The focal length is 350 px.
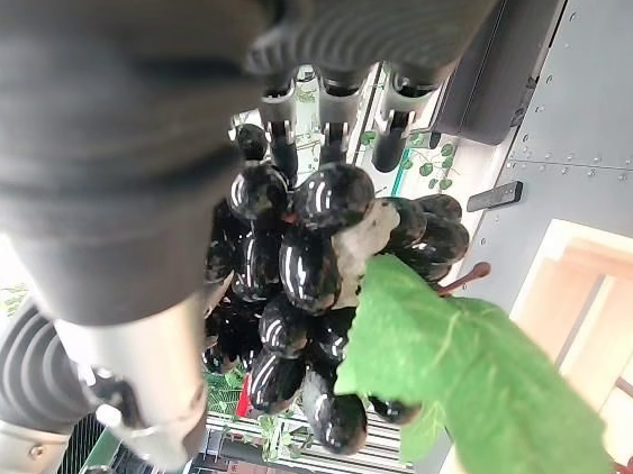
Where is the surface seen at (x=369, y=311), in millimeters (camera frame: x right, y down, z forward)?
(18, 26, 122)

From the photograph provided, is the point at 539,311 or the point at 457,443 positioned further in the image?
the point at 539,311

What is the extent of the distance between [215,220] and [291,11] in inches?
3.65

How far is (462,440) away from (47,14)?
0.134 m

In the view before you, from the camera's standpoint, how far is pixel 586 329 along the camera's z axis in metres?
0.358

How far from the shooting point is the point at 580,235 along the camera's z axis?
0.961 feet

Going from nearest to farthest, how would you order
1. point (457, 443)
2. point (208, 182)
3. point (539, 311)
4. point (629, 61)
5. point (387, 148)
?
point (208, 182), point (457, 443), point (387, 148), point (539, 311), point (629, 61)

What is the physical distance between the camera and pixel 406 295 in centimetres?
12.1

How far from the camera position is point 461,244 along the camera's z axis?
0.147 m

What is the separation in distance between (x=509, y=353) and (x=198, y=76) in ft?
0.376

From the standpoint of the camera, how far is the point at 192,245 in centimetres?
6.7

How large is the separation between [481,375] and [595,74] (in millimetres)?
615

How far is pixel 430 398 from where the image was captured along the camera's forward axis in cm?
11.2

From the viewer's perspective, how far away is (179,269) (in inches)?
2.65

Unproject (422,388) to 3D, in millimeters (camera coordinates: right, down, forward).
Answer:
(33, 47, 112)

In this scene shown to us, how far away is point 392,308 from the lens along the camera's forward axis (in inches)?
4.70

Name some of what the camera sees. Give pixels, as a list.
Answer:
- green leaf [460,380]
- grapes [303,261]
